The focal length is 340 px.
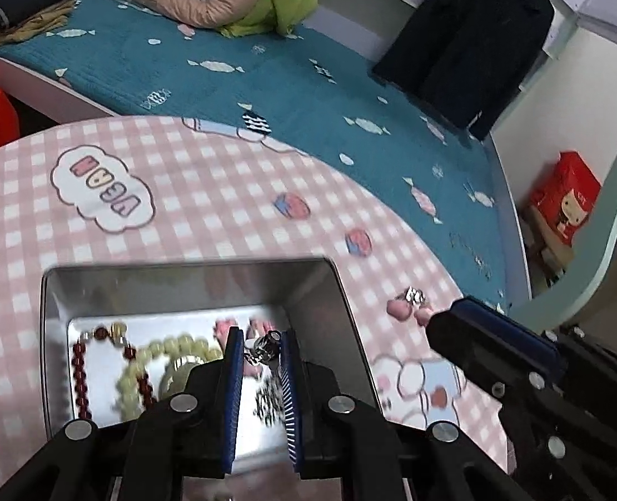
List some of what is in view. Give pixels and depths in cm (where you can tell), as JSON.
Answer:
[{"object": "small silver earring", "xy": [265, 345]}, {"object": "metal tin", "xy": [199, 279], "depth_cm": 16.4}]

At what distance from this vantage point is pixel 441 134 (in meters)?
1.29

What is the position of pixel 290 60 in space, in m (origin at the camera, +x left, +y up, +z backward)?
(0.044, 0.681, -1.093)

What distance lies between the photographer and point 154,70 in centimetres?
75.0

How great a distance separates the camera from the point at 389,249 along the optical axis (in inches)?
12.31

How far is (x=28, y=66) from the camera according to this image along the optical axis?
1.944 feet

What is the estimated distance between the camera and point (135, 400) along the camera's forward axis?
0.504 ft

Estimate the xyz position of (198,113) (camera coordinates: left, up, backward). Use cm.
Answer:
(24.9, 32.3, -72.4)

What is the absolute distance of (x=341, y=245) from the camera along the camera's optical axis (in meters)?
0.29

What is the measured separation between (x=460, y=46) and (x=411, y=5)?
1.022ft

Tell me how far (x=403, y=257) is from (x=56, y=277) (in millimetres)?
280

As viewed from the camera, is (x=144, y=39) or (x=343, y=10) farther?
(x=343, y=10)

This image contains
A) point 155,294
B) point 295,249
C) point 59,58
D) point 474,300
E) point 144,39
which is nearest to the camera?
point 474,300

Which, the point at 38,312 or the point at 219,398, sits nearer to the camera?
the point at 219,398

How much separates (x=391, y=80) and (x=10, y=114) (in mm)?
1438

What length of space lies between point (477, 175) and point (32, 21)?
165.6cm

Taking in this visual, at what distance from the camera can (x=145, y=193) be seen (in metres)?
0.23

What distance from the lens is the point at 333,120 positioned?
0.96 meters
